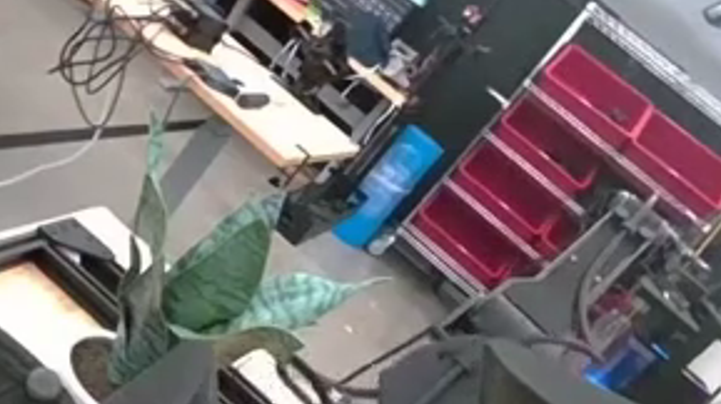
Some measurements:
**Question:** Please give distance of pixel [335, 337] from pixel [225, 66]. Report lengths in feet. Roughly is fine. Reply in plain English.
**Answer:** 5 ft

**Question:** Which has the lower depth value, pixel [447, 21] or pixel [677, 312]? Reply in plain English.
**Answer:** I'd say pixel [677, 312].

**Question:** How much distance lies between pixel [447, 21] and pixel [11, 185], point to point (feet)? Roughly is fine. Reply in plain English.
**Answer:** Close to 10 ft.

